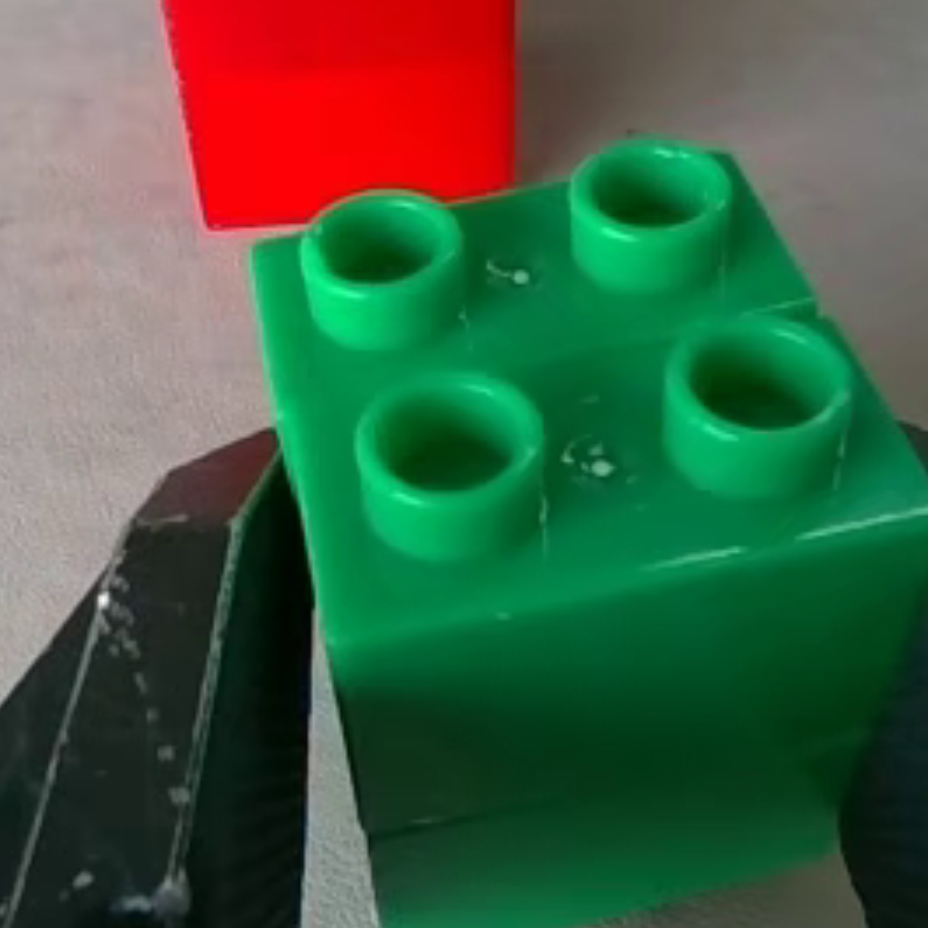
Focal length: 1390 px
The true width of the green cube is 33 mm.
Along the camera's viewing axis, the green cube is 73 mm out.
